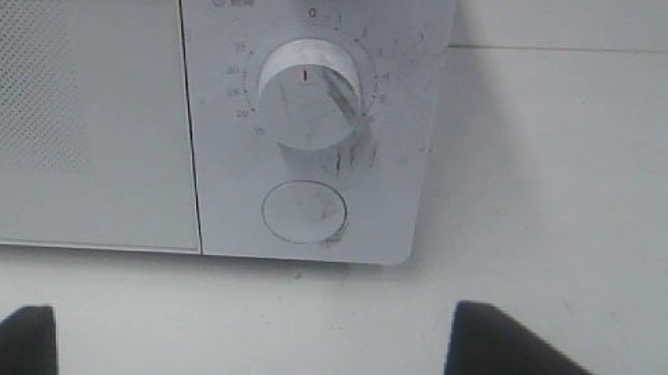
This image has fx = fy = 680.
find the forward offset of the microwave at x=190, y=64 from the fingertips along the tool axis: 148 mm.
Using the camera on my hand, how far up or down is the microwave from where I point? Up: 21 mm.
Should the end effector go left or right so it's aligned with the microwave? Left.
